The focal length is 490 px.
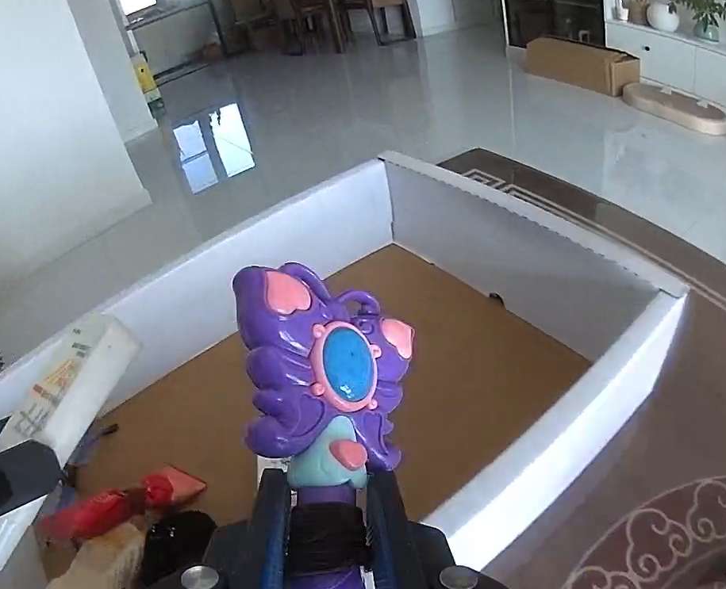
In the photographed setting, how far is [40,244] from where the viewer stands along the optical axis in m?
1.835

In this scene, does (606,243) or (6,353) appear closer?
(606,243)

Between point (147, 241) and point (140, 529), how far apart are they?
180.4 centimetres

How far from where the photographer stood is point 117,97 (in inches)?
115.79

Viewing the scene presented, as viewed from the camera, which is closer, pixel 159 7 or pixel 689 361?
pixel 689 361

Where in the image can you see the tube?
(71, 395)

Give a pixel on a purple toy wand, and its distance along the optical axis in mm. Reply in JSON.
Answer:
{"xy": [324, 442], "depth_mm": 111}

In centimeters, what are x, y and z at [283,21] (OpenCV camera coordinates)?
(-72.3, -275.3, 428.2)

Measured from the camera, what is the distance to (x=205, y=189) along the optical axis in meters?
2.164

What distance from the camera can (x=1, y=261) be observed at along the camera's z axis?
68.19 inches

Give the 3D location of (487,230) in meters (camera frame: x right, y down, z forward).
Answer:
(0.104, -0.055, 0.397)

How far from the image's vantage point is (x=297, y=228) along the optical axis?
0.433 m

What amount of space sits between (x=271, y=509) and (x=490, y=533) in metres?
0.174

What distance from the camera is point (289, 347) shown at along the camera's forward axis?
0.118 metres

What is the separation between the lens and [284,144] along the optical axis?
7.988 ft

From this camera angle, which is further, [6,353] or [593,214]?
[6,353]

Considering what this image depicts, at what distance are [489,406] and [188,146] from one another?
2.843m

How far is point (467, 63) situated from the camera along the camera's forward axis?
3144 mm

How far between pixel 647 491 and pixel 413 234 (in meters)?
0.317
